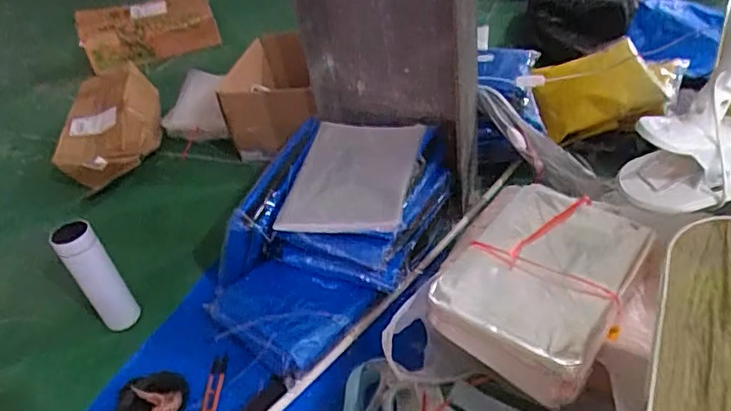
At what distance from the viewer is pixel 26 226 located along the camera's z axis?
136.3cm

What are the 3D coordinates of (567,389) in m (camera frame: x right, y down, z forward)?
(0.264, 0.240, 0.707)

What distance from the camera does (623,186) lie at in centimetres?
54.3

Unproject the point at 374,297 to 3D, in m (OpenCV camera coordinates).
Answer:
(0.018, 0.170, 1.002)

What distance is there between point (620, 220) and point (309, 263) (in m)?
0.542

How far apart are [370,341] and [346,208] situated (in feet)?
0.773

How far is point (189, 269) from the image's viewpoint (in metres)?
1.179

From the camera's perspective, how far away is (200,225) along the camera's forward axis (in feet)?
4.140

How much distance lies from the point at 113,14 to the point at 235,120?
40.39 inches

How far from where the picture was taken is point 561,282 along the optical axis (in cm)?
78.4

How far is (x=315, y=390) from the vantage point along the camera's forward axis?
910 millimetres

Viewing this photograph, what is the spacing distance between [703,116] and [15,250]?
1394mm

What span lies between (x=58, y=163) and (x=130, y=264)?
1.391 feet

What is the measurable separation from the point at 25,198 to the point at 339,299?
0.990 meters

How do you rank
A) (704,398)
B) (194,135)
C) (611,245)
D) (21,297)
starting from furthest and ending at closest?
1. (194,135)
2. (21,297)
3. (611,245)
4. (704,398)

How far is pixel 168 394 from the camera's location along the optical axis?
3.004 ft

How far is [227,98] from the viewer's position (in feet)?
4.565

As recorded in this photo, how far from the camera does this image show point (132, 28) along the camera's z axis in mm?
2050

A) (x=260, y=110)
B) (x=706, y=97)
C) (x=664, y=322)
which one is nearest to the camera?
(x=664, y=322)

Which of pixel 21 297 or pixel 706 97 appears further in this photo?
pixel 21 297

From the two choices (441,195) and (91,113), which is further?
(91,113)

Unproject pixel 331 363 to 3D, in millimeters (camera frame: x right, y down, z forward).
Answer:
(-58, 269, 929)

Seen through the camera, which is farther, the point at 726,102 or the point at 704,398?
the point at 726,102
